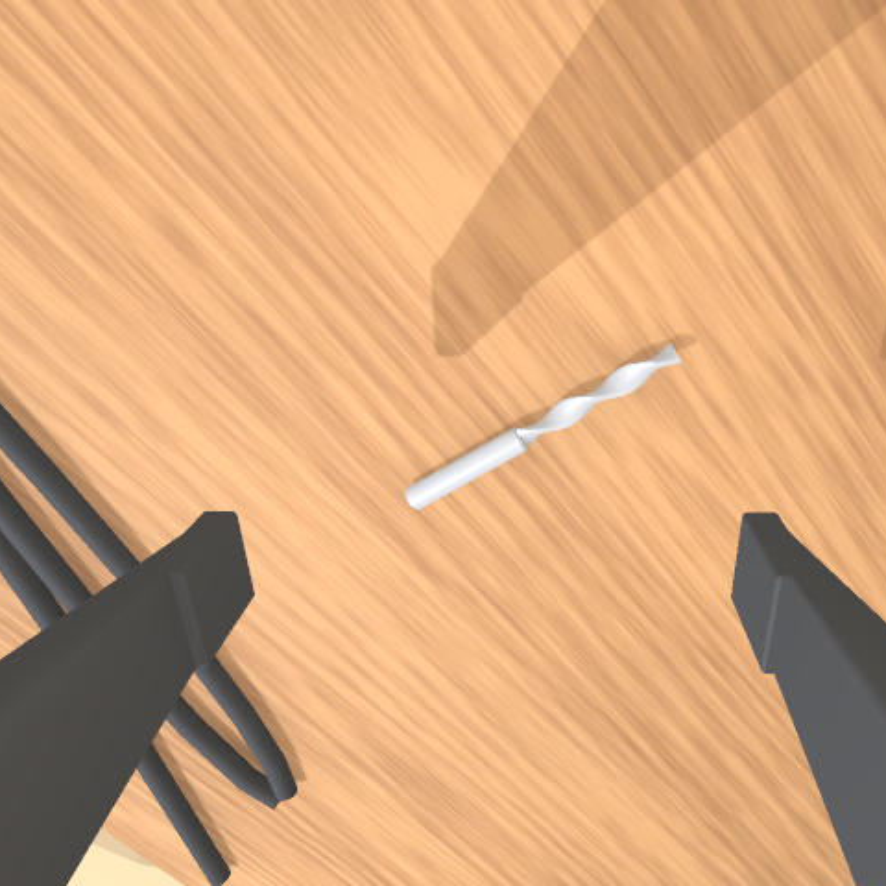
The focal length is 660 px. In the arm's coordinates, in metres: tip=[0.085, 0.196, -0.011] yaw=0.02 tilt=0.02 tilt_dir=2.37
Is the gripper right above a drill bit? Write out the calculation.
Drill bit: pixel (528, 434)
Going straight down, the gripper lands at: (506, 453)
Error right in the image ≈ 0.005 m
Error up in the image ≈ 0.005 m
Image right, in the arm's axes = (cos(yaw), sin(yaw)) = (cos(0.02), sin(0.02)) = (1.000, 0.020)
Image up, in the arm's axes = (-sin(yaw), cos(yaw)) = (-0.020, 1.000)
Move = error right × image right + error up × image up = 0.005 × (1.000, 0.020) + 0.005 × (-0.020, 1.000) = (0.005, 0.005) m
New position = tip + move = (0.085, 0.196) + (0.005, 0.005) = (0.090, 0.201) m
Length of the move = √(0.005² + 0.005²) = 0.007 m
Lined up (within 0.02 m)? 0.007 < 0.02, so yes
